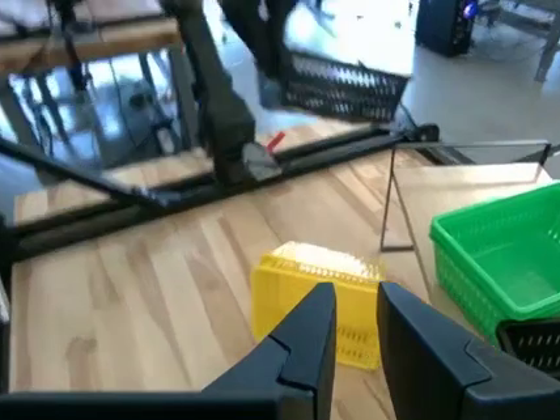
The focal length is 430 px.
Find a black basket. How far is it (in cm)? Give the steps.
Location: (346, 92)
Endpoints: (283, 77), (398, 103)
Span in the image = sqrt((398 - 283)^2 + (103 - 77)^2) = 118 px
Physical span: about 12.9 cm
Depth = focal length * physical span / span in the image = 430 * 12.9 / 118 = 47.0 cm
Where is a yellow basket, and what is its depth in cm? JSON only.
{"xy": [302, 266], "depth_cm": 46.7}
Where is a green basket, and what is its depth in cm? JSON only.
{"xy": [538, 255], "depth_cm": 41.0}
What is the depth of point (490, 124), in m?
2.804
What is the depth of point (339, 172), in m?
0.806
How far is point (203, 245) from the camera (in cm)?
66.4
